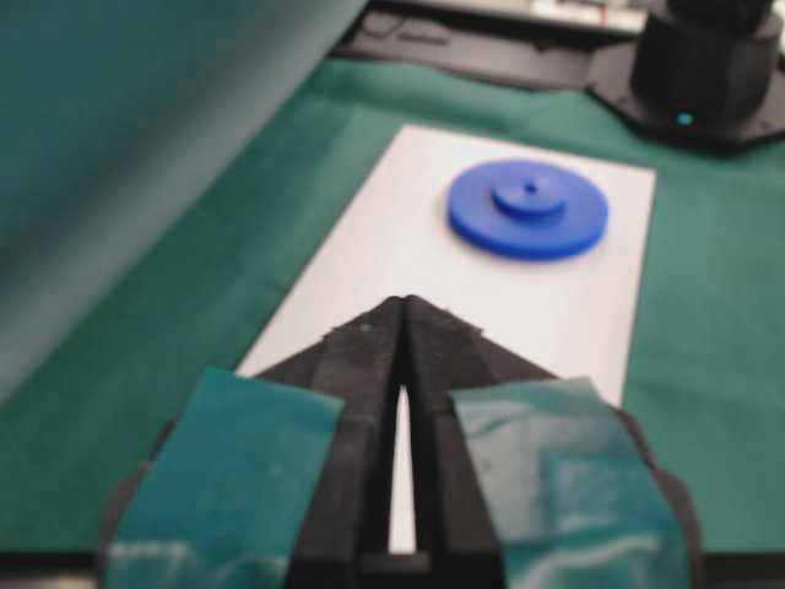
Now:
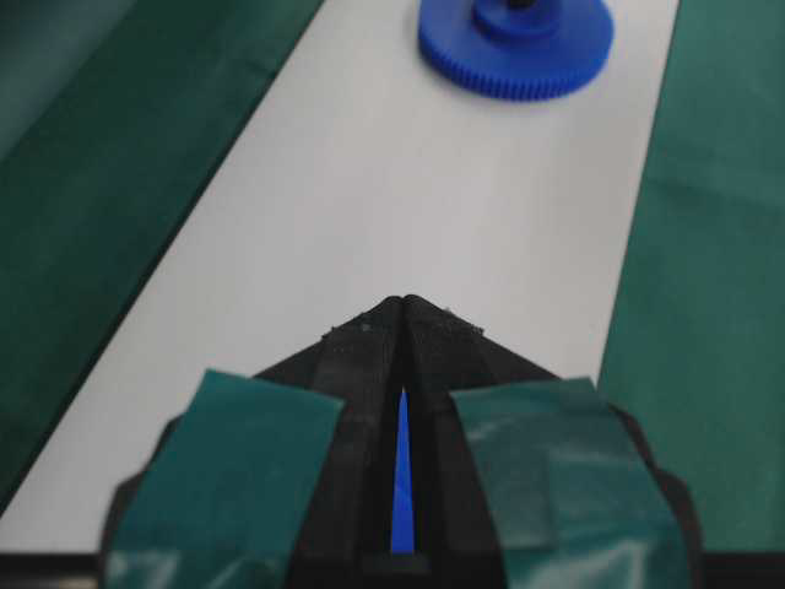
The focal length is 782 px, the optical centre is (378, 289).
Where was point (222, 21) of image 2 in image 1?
[243, 244]
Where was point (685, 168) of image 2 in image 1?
[663, 368]
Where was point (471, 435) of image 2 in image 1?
on the gripper
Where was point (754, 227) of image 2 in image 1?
[732, 421]
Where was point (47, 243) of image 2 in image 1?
[76, 440]
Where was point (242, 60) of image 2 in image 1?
[260, 278]
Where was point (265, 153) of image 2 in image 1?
[279, 358]
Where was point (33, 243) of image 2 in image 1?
[63, 440]
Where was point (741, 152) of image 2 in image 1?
[714, 354]
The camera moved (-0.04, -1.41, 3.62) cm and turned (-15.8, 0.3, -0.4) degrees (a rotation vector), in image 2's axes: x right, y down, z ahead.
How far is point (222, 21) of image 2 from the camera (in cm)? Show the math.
Same point in image 1: (243, 244)
Lens distortion: small
With the camera's turn undone = (243, 244) rotated by (15.8, -0.3, 0.4) degrees = (232, 17)
Shift in x = 232 - 222 = 10 px
Pixels from centre = 232 - 378 = -146 px
Depth = (focal length * move right - pixels from centre * move ahead) / shift = (782 * (-0.04) - (-146) * 3.62) / 10 = (-31.28 - (-528.52)) / 10 = 497.24 / 10 = 49.7 cm
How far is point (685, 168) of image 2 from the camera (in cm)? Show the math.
Same point in image 1: (663, 368)
Lens distortion: small
With the camera's turn undone = (663, 368) rotated by (15.8, -0.3, 0.4) degrees = (661, 153)
Shift in x = 661 - 685 = -24 px
Pixels from centre = 661 - 378 = 283 px
Depth = (focal length * move right - pixels from centre * move ahead) / shift = (782 * (-0.04) - 283 * 3.62) / (-24) = (-31.28 - 1024.46) / (-24) = -1055.74 / (-24) = 44.0 cm
